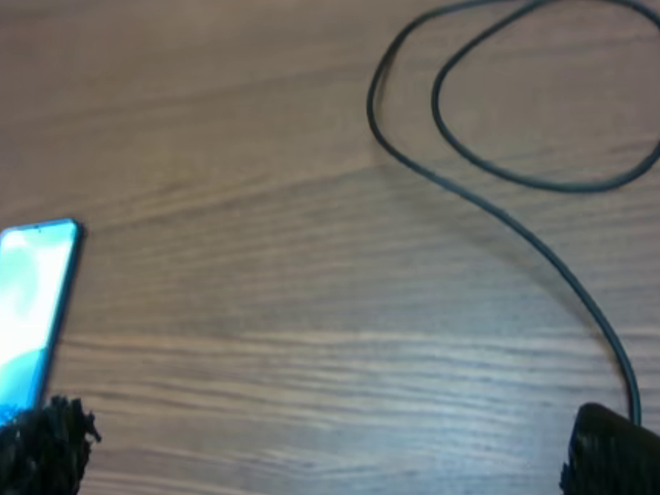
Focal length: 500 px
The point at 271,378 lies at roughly 29.2 centimetres from the camera.
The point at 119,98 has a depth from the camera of 44.6 centimetres.
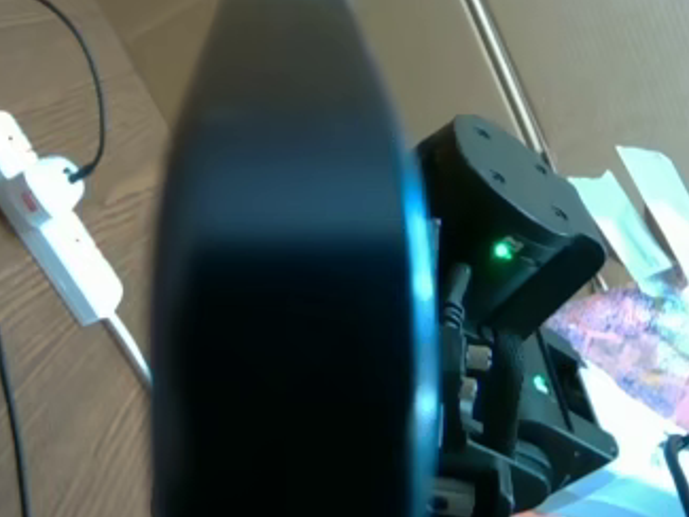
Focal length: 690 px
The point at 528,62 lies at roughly 87.9 centimetres from the camera.
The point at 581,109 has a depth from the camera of 89.6 centimetres.
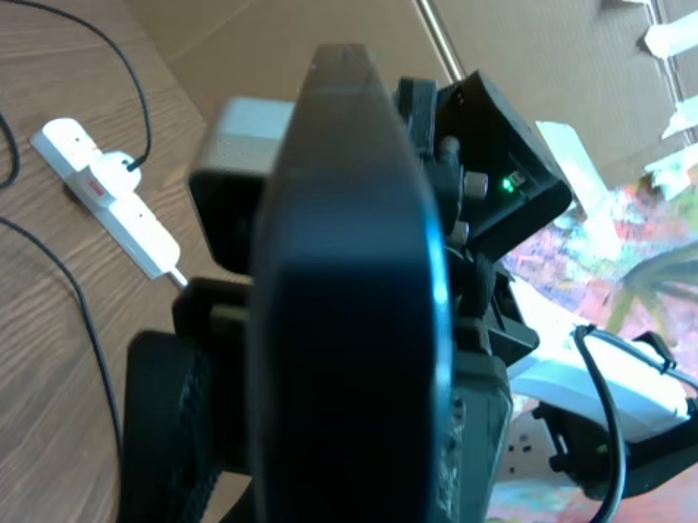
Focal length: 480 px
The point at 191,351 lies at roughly 12.9 centimetres from the camera.
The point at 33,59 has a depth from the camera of 55.9 centimetres.
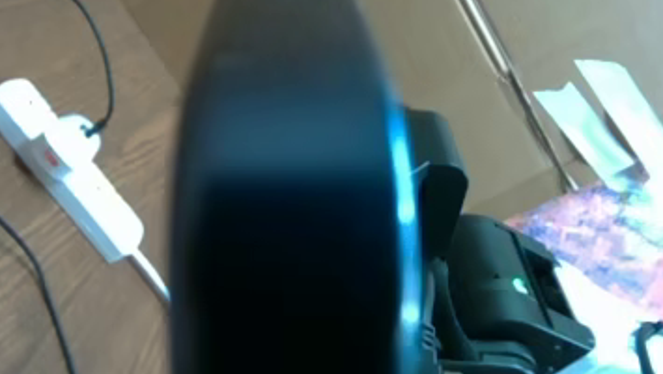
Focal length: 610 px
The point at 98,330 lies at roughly 55.7 centimetres from the camera.
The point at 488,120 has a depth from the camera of 93.3 centimetres.
